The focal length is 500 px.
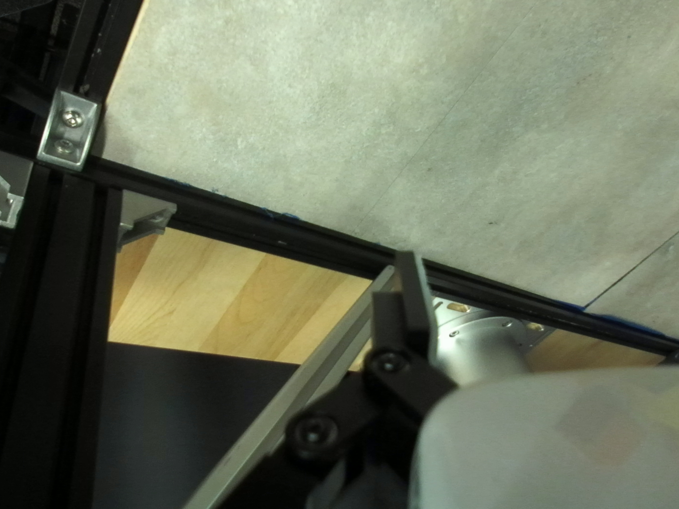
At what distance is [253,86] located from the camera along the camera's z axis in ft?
0.841

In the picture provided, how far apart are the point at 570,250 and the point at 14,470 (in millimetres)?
420

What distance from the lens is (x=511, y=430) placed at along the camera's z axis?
0.072 m

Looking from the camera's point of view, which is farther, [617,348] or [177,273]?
[617,348]

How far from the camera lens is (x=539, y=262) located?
1.437 feet

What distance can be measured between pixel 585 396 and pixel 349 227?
274mm

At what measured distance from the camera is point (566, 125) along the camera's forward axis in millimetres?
330

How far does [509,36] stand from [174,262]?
9.67 inches

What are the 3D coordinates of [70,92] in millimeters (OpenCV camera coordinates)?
(-124, -75, 236)

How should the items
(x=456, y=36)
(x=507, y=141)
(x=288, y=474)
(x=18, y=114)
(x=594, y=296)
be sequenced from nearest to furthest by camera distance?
(x=288, y=474) < (x=456, y=36) < (x=507, y=141) < (x=18, y=114) < (x=594, y=296)

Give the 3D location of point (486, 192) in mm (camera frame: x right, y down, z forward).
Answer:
(105, -44, 356)

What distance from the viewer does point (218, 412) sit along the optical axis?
50.5 cm

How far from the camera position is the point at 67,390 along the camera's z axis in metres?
0.171

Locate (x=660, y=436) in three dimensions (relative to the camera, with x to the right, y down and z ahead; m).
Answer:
(0.045, 0.025, 0.069)

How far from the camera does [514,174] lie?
35.1 centimetres

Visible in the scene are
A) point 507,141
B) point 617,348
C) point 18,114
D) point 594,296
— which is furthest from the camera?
point 617,348

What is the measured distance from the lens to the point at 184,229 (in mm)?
281

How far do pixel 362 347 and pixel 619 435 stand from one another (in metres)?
0.225

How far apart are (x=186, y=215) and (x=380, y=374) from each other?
204 millimetres

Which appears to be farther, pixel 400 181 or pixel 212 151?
pixel 400 181

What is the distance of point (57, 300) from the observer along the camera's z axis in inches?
7.58

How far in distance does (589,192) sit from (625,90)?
0.286ft

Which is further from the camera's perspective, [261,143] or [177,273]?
[177,273]
